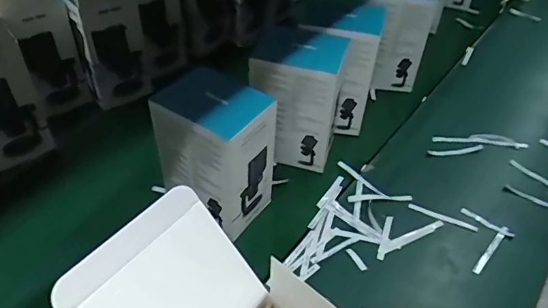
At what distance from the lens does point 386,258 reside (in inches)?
29.26

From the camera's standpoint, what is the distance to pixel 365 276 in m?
0.733

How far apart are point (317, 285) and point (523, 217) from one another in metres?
0.388

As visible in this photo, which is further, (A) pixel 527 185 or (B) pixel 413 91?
(B) pixel 413 91

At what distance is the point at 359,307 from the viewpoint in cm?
71.0

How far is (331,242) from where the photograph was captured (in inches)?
30.15

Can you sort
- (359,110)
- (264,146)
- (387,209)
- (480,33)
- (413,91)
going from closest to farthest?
(264,146) < (387,209) < (359,110) < (413,91) < (480,33)

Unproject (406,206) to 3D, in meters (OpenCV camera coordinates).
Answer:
(0.233, 0.092, 0.817)

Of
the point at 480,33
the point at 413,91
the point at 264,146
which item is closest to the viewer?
the point at 264,146

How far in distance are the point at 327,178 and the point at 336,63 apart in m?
0.214

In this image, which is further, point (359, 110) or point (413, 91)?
point (413, 91)

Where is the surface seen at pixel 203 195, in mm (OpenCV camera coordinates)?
(-111, 66, 734)

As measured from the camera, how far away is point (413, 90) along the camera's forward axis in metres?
1.035

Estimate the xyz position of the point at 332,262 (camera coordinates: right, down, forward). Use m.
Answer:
(0.094, 0.172, 0.739)

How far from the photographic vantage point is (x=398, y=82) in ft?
3.432

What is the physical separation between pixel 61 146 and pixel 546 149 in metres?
0.950

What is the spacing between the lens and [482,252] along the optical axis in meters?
0.768

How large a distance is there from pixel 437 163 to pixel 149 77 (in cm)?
61.6

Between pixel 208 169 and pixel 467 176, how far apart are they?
0.524 meters

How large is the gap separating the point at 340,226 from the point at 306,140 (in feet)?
0.543

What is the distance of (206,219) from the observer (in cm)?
43.4

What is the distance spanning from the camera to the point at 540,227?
2.596ft

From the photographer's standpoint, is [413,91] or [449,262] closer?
[449,262]
